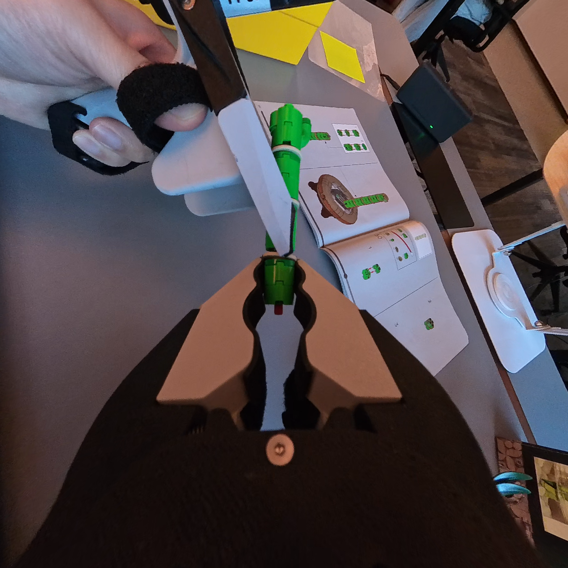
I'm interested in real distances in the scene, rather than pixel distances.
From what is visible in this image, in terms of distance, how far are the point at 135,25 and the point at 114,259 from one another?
0.137 meters

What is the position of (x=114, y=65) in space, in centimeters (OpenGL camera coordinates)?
(-7.2, 9.2, -10.1)

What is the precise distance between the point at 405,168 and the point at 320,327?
40.7 cm

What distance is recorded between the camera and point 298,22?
0.285m

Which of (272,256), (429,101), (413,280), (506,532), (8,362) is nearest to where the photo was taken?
(506,532)

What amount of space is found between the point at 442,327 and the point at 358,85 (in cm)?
40.6

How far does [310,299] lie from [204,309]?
0.044 meters

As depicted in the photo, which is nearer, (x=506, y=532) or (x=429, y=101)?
(x=506, y=532)

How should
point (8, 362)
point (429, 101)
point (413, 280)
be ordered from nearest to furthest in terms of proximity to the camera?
1. point (8, 362)
2. point (413, 280)
3. point (429, 101)

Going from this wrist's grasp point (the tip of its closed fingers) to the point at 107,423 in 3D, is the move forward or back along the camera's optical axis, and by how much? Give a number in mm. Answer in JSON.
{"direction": "back", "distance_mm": 94}

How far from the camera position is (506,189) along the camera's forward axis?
58.19 inches

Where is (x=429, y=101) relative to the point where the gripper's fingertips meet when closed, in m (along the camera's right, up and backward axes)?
(0.260, 0.310, -0.270)

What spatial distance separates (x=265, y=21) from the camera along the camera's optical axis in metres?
0.276

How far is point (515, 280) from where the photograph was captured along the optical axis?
1.419 ft

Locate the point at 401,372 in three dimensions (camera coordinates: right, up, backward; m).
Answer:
(0.035, -0.026, -0.071)

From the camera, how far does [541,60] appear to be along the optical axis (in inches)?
176.89

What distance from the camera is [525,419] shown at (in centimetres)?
33.9

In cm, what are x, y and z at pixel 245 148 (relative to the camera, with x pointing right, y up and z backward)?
(-1.6, 5.7, -10.1)

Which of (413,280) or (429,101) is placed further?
(429,101)

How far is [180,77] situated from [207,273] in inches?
5.28

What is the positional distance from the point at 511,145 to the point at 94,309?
4.373 metres

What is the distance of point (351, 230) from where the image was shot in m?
0.288

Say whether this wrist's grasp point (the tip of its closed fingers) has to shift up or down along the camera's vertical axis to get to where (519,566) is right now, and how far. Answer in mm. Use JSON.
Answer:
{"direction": "down", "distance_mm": 59}

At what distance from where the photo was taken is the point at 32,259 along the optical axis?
0.523 feet

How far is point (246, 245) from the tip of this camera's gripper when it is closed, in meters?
0.087

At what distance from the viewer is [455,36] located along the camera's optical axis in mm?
1959

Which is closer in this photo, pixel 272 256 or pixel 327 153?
pixel 272 256
